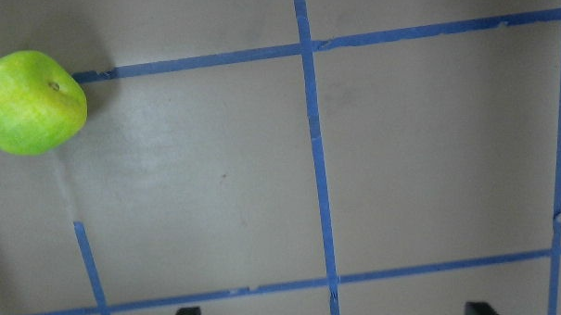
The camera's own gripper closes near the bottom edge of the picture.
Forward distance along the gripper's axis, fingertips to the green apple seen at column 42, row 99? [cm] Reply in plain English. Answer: For the fingertips to be even with the green apple seen at column 42, row 99, the arm must advance 18.5 centimetres.
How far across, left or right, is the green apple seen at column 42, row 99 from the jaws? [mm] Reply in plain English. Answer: Measured sideways from the fingers, the position of the green apple seen at column 42, row 99 is 212 millimetres to the left.
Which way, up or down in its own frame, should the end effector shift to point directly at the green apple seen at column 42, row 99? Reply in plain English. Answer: To aim directly at the green apple seen at column 42, row 99, the end effector must shift, in its own frame, up.
